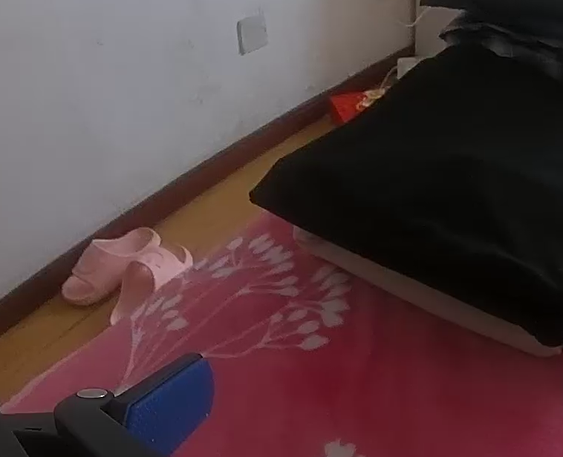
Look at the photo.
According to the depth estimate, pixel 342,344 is 374 millimeters from the camera.
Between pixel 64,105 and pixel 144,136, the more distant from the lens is pixel 144,136.
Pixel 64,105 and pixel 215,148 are 438 millimeters apart.
